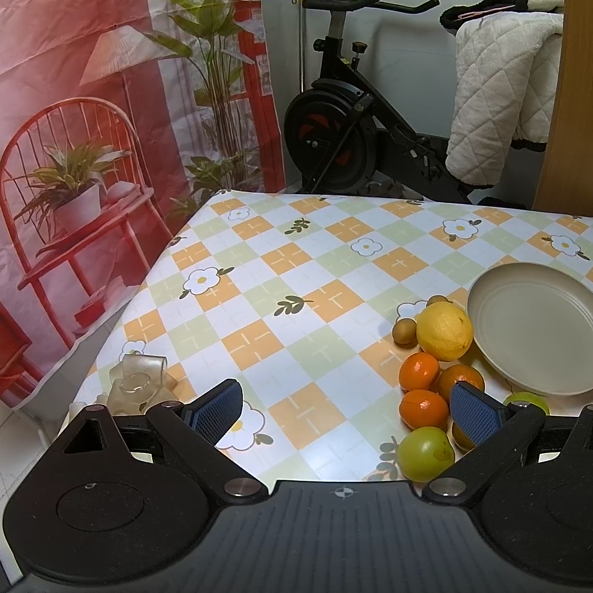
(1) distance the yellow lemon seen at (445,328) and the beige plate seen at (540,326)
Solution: 0.147 m
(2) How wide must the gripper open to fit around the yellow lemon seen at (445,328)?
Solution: 0.054 m
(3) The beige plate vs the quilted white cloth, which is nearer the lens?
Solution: The beige plate
